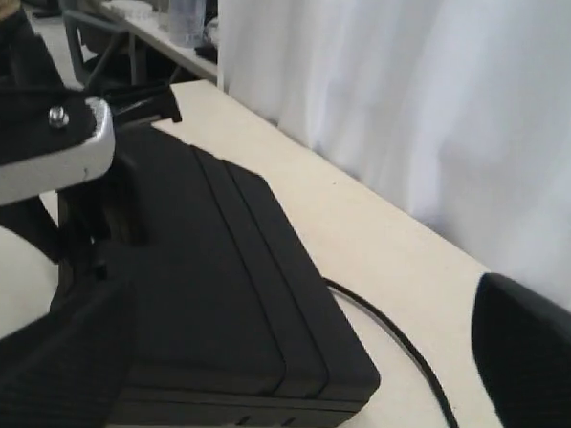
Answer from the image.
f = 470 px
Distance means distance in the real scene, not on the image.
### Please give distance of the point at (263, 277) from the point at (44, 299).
0.192 m

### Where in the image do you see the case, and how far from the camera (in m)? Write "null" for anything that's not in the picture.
(216, 276), 0.320 m

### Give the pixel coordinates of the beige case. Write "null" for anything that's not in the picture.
null

